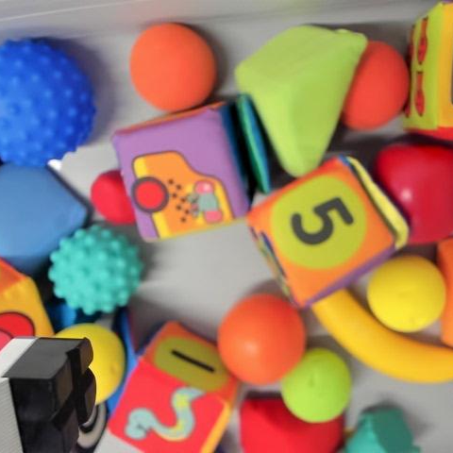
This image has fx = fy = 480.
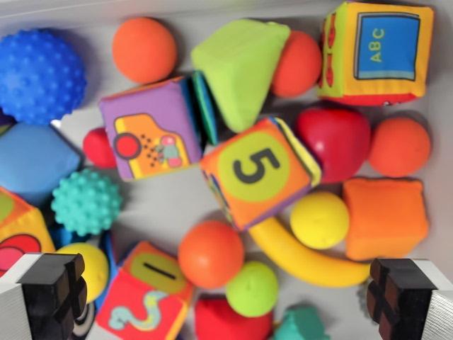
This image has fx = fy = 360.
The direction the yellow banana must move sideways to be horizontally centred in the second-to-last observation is left.
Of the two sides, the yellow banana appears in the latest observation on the right.
